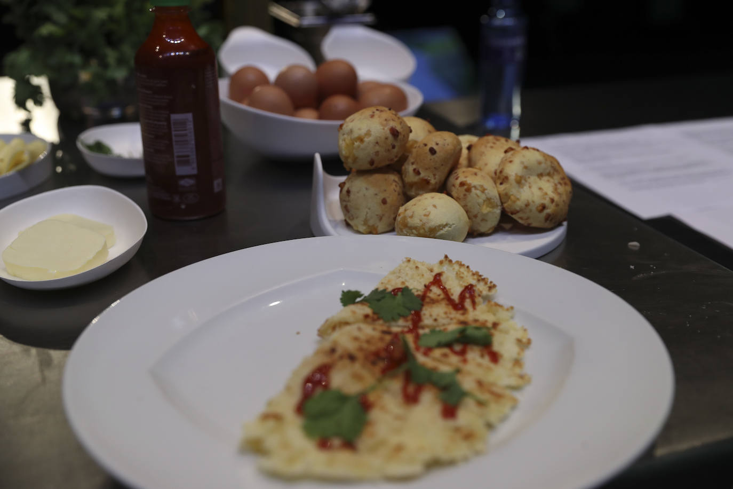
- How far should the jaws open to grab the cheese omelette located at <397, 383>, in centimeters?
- About 9.5 cm across.
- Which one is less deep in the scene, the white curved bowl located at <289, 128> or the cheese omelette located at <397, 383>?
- Going with the cheese omelette.
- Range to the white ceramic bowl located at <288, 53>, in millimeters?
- 988 mm, roughly.
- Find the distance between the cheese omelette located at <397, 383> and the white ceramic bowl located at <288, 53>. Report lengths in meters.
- It's about 0.578 m.
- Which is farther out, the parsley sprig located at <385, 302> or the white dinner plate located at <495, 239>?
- The farther one is the white dinner plate.
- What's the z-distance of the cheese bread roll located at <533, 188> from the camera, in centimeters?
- About 63.9 cm.
